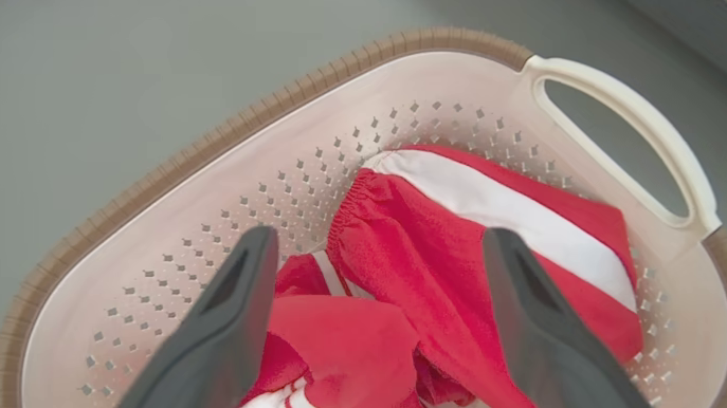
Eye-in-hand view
Give the depth of the surface at (620, 228) relative to the camera. Measure in inches. Answer in JSON.
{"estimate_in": 10.0}
Quick one: depth of the basket at pixel (160, 225) (inches)? Answer in JSON.
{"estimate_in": 10.8}
Tell me: the surface at (156, 29) or the surface at (91, 273), which is nearer the camera? Answer in JSON.
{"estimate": "surface at (91, 273)"}
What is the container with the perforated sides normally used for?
It is normally used for holding or carrying laundry.
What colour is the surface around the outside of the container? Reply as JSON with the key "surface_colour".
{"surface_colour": "grey"}
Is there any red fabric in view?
Yes, there is.
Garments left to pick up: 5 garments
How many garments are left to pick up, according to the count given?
5 garments
